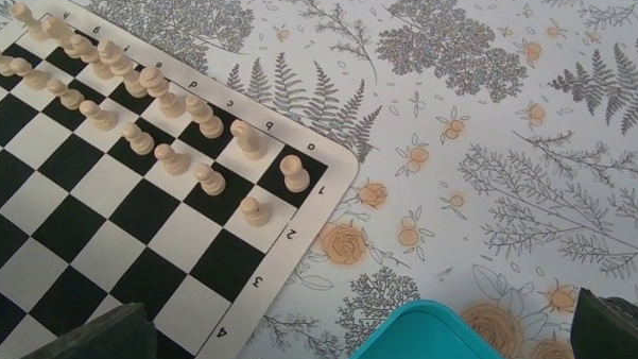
The gripper's remaining advance to be level with the board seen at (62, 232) is 0.19 meters.
The left-right offset of the board with respect to the end effector is 0.22 meters to the left.
